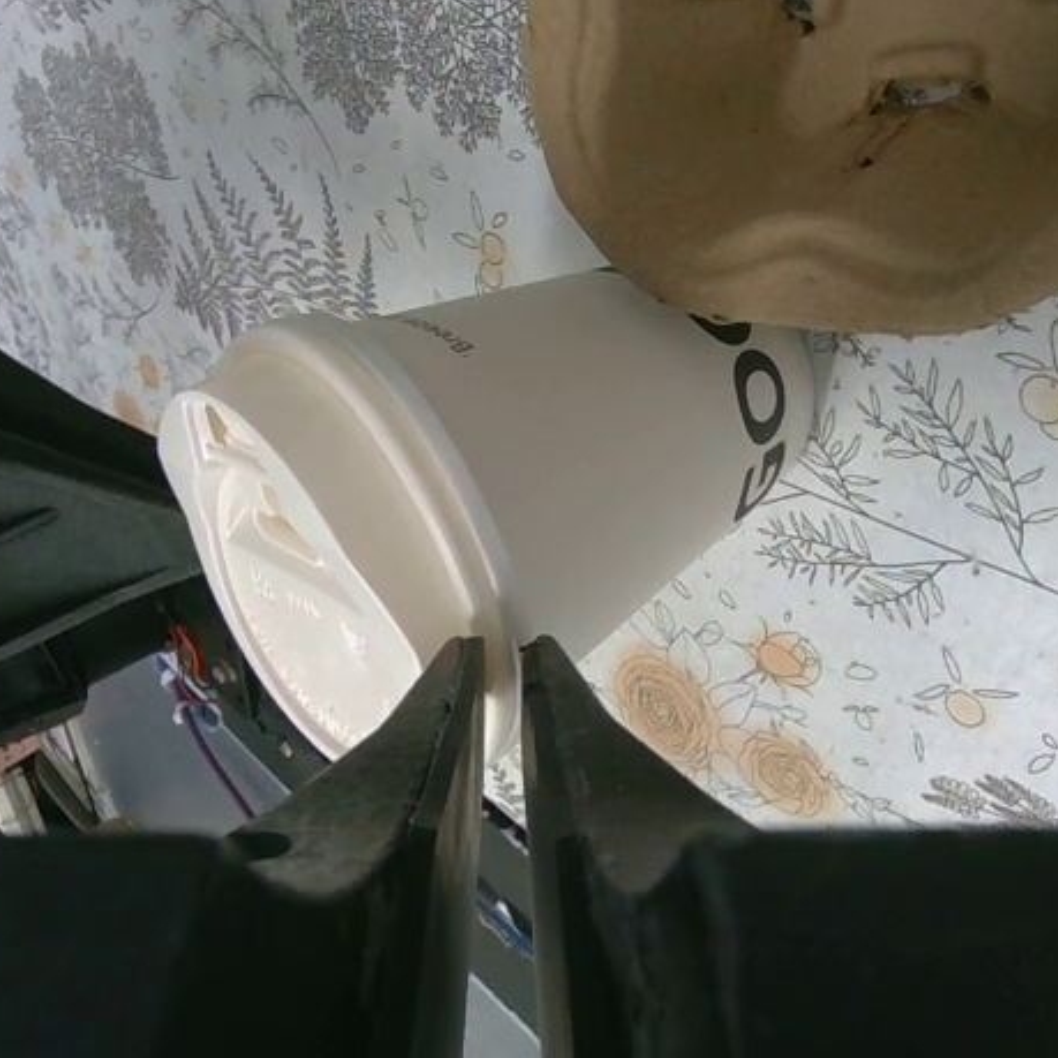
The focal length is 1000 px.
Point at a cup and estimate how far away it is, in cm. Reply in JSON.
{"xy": [462, 469], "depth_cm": 14.3}
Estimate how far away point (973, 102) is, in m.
0.166
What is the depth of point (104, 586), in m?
0.211
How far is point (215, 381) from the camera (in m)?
0.159
